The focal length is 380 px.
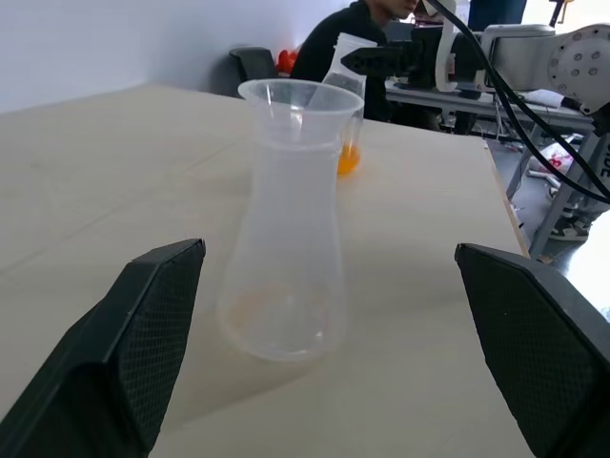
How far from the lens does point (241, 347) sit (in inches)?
9.30

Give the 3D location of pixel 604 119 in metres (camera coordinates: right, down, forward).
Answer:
(0.249, -0.091, 0.306)

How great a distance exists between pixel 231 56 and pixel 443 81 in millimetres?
803

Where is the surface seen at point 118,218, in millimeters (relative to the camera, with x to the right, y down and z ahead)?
(-181, -11, 365)

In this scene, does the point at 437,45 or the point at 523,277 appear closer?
the point at 523,277

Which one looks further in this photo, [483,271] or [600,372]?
[483,271]

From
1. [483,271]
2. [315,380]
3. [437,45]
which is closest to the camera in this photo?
[483,271]

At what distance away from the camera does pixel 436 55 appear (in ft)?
1.11

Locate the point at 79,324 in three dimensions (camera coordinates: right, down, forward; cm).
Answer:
(-3.7, 1.6, 6.1)

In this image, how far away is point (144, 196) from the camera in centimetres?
41.1

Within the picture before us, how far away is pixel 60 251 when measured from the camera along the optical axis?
0.31 m

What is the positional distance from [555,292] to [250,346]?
0.20 meters

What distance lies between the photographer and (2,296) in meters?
0.26

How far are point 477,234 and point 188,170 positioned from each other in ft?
1.19

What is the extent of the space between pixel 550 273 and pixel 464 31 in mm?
320

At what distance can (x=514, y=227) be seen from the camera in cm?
44.4

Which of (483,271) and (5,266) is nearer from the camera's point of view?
(483,271)

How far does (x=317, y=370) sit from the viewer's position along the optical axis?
0.23 m

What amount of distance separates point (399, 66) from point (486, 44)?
76 millimetres

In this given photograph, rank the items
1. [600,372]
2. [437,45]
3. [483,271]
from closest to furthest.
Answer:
[600,372] → [483,271] → [437,45]

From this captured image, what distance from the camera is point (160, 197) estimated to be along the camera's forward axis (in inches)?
16.30

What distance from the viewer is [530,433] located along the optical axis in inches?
2.76
